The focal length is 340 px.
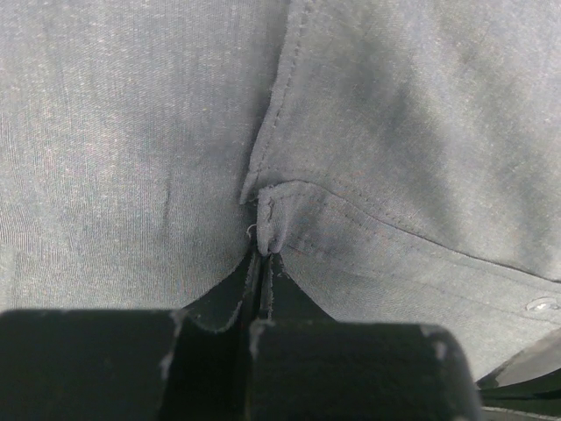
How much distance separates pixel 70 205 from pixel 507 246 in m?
0.213

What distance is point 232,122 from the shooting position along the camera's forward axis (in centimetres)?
13.1

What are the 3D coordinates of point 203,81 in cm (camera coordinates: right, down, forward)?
(-2.7, -4.7, 12.3)

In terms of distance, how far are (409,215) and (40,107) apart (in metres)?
0.154

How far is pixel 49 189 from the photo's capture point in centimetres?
12.6

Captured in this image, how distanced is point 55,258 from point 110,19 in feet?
0.300

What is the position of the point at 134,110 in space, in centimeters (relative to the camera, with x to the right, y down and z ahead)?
(-5.1, -3.7, 12.1)

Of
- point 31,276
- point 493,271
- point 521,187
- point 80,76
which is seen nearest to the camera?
point 80,76

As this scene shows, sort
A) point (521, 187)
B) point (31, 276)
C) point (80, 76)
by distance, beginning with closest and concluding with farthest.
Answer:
point (80, 76)
point (31, 276)
point (521, 187)

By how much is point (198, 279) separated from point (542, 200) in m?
0.173

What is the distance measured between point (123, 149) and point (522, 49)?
0.162 metres

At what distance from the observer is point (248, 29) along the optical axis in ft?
0.388

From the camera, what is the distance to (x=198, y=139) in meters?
0.131

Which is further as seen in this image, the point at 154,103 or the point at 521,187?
the point at 521,187

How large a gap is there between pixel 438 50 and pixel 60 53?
135 mm

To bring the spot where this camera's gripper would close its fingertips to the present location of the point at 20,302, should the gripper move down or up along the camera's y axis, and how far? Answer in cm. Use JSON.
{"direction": "down", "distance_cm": 1.9}

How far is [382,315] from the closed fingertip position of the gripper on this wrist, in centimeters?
8.1

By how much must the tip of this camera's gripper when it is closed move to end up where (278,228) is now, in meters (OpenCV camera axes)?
(0.006, -0.011, -0.001)

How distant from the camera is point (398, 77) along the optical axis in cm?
13.1

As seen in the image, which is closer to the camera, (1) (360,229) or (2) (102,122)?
(2) (102,122)

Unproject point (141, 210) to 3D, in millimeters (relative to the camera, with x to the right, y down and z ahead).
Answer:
(-54, -1, 135)

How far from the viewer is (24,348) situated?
32 millimetres

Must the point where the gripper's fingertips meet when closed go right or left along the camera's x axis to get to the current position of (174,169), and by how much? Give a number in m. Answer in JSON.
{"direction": "left", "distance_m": 0.034}

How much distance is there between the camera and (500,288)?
199 millimetres

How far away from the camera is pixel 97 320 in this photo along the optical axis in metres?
0.034

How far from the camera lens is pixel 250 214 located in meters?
0.147

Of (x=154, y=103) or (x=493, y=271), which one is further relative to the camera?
(x=493, y=271)
